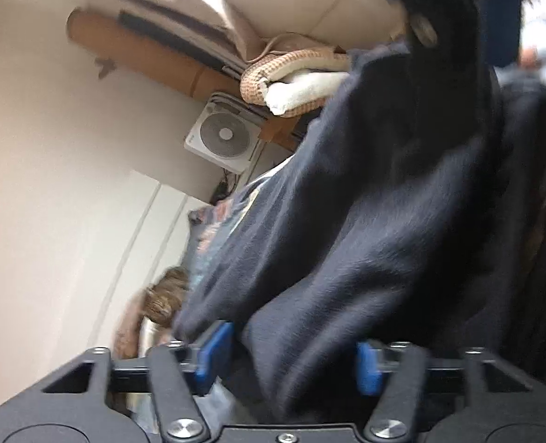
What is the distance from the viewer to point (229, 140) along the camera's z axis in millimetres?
1668

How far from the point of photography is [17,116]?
5.208 feet

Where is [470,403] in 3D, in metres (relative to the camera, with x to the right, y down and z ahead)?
(0.043, 0.040, 0.060)

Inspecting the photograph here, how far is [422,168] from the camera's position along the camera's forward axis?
144mm

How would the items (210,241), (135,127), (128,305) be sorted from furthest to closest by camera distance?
(135,127), (128,305), (210,241)

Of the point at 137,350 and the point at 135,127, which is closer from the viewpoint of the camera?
the point at 137,350

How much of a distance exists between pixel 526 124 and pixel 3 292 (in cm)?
211.8

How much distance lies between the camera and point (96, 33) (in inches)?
59.12

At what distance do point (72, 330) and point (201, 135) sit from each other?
1.196 meters

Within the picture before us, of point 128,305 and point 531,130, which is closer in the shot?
point 531,130

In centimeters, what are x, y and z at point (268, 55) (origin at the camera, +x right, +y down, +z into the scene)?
(-2.3, -65.8, 126.9)

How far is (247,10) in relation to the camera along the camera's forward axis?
121.8 cm

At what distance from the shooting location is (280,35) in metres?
1.262

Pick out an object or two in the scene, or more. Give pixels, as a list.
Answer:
- sweater (372, 226)

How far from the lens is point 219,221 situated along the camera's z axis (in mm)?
1266

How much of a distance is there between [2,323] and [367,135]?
81.48 inches

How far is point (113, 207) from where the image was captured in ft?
5.547

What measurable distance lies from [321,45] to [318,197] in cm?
120.1
